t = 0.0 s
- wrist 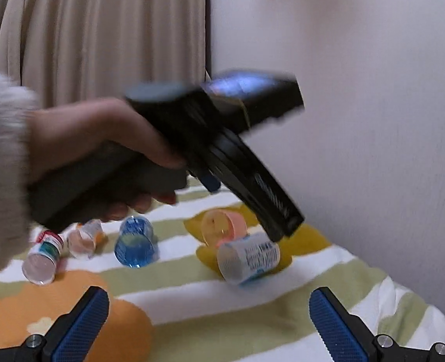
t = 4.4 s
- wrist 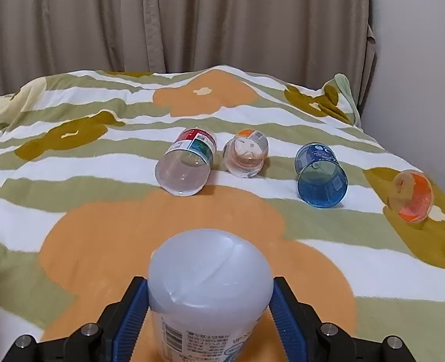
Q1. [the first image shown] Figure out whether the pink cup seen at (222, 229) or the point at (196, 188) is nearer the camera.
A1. Comparing the point at (196, 188) and the pink cup seen at (222, 229), the smaller distance from the camera belongs to the pink cup seen at (222, 229).

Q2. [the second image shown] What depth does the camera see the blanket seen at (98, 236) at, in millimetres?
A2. The estimated depth of the blanket seen at (98, 236) from the camera is 200 mm.

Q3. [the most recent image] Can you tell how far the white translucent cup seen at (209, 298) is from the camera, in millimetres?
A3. As far as I can tell, the white translucent cup seen at (209, 298) is 88 mm from the camera.

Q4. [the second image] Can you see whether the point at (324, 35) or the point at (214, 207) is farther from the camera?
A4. Measured from the camera, the farther of the point at (324, 35) and the point at (214, 207) is the point at (324, 35).

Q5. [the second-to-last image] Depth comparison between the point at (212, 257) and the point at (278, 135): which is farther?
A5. Between the point at (212, 257) and the point at (278, 135), the object deeper in the scene is the point at (278, 135).

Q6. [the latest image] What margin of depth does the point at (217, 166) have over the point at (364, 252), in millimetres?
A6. Seen from the camera, the point at (217, 166) lies further off than the point at (364, 252) by about 123 mm.

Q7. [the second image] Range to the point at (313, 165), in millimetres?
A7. In camera coordinates, the point at (313, 165) has a depth of 286 mm.

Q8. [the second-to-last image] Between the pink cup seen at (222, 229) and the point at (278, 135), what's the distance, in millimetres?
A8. Between the pink cup seen at (222, 229) and the point at (278, 135), the distance is 414 mm.

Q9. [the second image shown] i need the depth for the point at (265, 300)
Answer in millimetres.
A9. The point at (265, 300) is at a depth of 94 mm.

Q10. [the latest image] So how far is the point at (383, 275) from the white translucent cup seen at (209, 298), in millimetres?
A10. distance from the point at (383, 275) to the white translucent cup seen at (209, 298) is roughly 207 mm

